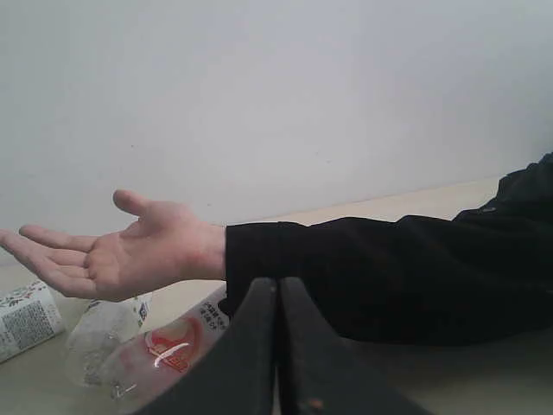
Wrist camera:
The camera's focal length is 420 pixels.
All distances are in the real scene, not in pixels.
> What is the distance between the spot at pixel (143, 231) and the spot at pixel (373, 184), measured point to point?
44.2 cm
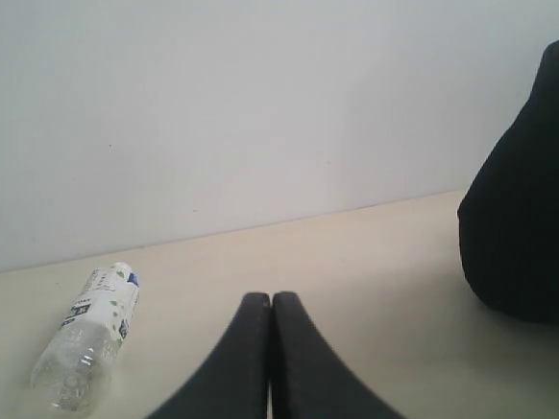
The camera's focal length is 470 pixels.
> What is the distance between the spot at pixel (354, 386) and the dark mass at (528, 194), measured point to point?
31.1 cm
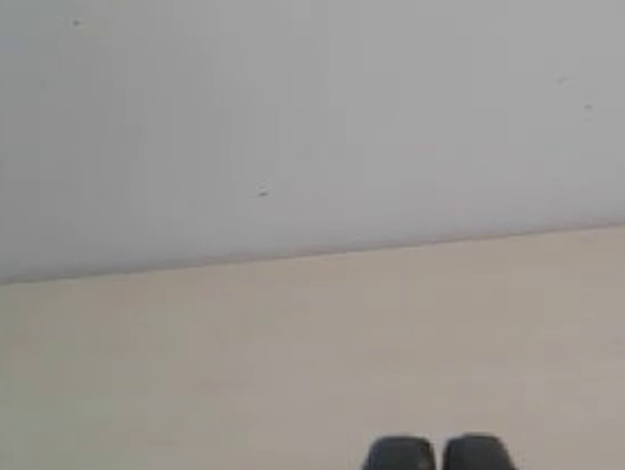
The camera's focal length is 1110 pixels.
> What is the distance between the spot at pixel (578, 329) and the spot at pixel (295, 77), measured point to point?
21.8 cm
